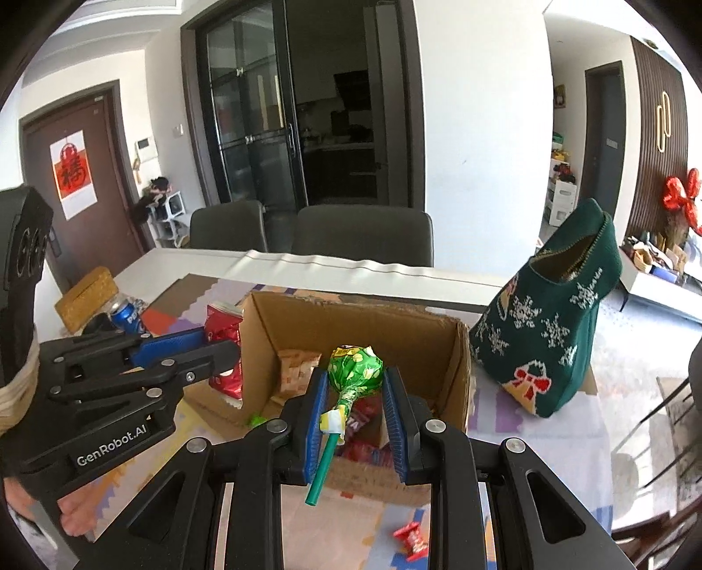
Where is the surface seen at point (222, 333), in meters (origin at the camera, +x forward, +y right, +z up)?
(0.144, -0.077, -0.019)

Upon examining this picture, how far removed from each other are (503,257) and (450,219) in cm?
34.9

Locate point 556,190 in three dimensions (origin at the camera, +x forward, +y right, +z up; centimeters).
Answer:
(234.5, 238.4, 131.7)

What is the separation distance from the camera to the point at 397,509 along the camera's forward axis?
0.224 m

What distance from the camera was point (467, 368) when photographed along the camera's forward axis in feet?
0.623

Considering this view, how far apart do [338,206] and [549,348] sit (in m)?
0.582

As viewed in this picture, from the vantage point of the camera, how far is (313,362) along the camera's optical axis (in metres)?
0.320

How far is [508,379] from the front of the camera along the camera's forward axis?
0.290 meters

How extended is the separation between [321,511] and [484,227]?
1.321 m

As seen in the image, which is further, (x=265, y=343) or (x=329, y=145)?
(x=329, y=145)

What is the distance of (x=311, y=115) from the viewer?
3000 mm

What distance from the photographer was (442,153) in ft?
3.449

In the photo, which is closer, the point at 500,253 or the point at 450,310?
the point at 450,310

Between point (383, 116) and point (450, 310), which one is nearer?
point (450, 310)

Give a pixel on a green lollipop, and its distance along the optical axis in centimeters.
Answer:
(356,373), 10.8 centimeters

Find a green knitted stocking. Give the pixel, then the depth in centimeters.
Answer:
[557,338], 23.1 centimeters

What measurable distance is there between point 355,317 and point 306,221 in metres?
0.499

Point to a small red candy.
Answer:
(410, 537)

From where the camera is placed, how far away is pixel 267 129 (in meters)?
1.360

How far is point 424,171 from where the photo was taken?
113.5 centimetres
